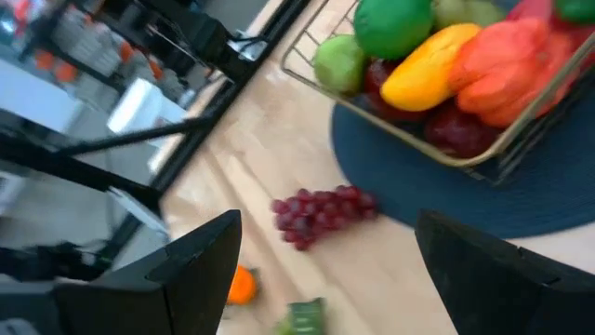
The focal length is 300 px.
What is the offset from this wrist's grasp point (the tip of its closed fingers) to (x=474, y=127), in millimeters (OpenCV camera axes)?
(142, -54, 149)

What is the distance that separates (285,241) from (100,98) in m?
2.564

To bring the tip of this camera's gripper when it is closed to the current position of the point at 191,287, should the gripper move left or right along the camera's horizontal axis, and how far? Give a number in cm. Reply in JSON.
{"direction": "left", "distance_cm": 3.5}

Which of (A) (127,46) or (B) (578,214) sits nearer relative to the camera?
(B) (578,214)

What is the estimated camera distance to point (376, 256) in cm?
33.3

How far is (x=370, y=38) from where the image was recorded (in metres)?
0.281

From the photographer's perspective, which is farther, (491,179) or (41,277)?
(41,277)

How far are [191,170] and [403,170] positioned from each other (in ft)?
1.616

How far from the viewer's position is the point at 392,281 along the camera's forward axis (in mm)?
310

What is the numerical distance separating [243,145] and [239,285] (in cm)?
28.1

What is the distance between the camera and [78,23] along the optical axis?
215.5cm

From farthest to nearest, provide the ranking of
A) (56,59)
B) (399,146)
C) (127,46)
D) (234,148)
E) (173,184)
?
(127,46), (56,59), (173,184), (234,148), (399,146)

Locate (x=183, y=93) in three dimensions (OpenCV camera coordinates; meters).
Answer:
(-1.082, -0.713, 2.817)

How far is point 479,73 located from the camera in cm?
21.9

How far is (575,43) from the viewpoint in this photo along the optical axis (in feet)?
0.707

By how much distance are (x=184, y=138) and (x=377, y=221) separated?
0.528 m

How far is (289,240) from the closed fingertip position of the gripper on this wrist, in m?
0.286

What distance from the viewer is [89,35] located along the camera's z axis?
217.1 cm

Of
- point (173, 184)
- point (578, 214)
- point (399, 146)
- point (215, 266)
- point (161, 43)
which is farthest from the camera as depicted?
point (161, 43)

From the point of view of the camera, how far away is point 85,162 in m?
0.621

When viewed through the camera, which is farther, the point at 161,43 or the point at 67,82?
the point at 161,43

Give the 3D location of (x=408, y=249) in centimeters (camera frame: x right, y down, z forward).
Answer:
(11.5, 8.4, 31.3)

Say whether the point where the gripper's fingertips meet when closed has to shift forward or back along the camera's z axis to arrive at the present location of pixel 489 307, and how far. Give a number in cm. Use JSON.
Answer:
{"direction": "back", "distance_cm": 3.9}

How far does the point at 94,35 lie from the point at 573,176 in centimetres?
278.6

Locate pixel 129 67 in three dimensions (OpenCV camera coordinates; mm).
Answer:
(-1413, -852, 2493)

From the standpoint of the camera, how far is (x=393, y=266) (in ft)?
1.036

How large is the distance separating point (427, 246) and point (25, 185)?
23.348 feet
